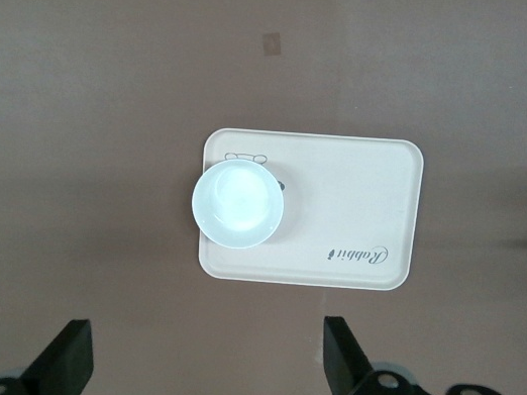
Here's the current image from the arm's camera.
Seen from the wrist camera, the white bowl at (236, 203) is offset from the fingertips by 13 mm to the right.
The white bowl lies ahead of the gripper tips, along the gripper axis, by 383 mm.
